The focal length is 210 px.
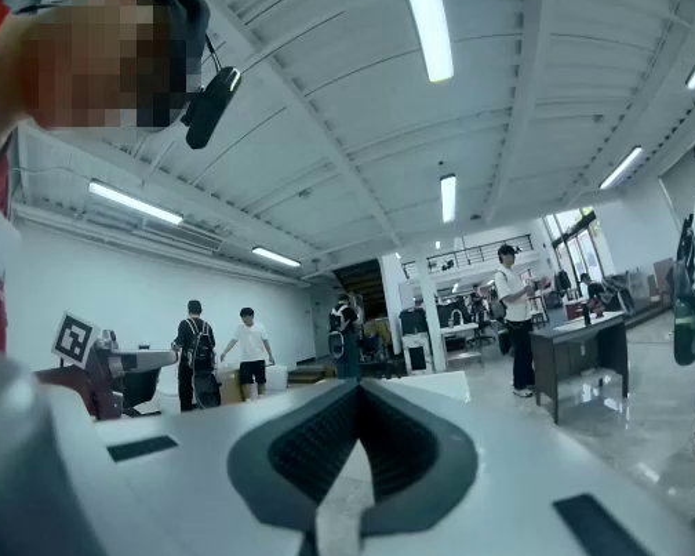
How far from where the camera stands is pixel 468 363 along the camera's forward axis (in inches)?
145.95

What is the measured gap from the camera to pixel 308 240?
13.565 ft

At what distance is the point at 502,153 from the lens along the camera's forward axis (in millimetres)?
2037

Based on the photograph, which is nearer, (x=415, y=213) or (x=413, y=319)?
(x=415, y=213)

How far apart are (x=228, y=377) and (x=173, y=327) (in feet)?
4.46

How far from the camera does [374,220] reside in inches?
143.60

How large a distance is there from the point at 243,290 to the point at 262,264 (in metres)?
0.76

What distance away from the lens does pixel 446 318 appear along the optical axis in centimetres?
399.1

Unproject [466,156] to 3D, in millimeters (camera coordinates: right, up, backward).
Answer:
(1488, 1547, -2171)

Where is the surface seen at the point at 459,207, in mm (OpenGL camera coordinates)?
(2052, 1303, -3406)

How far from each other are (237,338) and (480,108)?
4508mm

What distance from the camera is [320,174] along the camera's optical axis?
2.39 metres

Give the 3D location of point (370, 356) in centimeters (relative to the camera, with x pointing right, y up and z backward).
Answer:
(49.1, -174.7, -443.4)

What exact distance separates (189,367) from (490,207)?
16.349 ft

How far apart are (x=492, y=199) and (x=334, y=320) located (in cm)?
349.5

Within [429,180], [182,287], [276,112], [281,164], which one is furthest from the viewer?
[182,287]

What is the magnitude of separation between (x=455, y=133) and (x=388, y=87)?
95.9 cm

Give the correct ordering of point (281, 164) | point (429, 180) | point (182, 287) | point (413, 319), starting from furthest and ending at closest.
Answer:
point (413, 319)
point (182, 287)
point (429, 180)
point (281, 164)

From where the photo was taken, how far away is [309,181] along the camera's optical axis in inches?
98.08

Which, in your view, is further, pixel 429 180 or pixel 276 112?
pixel 429 180

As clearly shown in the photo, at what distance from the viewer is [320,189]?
2676 mm

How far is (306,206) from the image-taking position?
300.1 centimetres

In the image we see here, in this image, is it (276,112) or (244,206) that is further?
(244,206)
